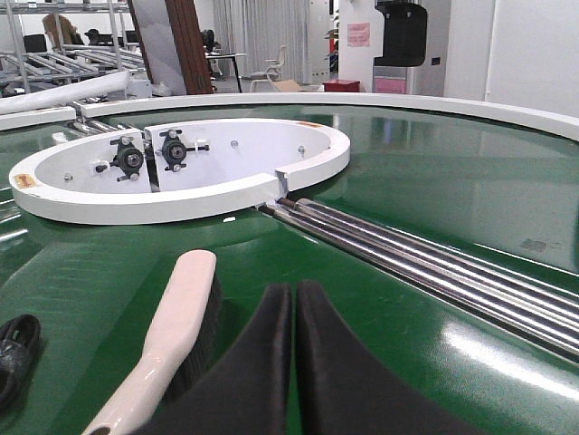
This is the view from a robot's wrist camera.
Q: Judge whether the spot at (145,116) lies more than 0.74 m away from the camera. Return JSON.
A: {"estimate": true}
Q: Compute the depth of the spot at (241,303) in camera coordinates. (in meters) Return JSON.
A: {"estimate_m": 0.444}
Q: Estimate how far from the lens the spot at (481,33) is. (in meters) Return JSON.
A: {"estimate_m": 3.434}
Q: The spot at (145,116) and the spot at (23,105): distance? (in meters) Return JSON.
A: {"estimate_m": 0.572}
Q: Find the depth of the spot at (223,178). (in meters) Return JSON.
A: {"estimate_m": 1.173}
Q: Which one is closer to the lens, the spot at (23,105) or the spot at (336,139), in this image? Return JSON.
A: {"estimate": "spot at (336,139)"}
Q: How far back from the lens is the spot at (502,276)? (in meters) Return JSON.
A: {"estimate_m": 0.467}
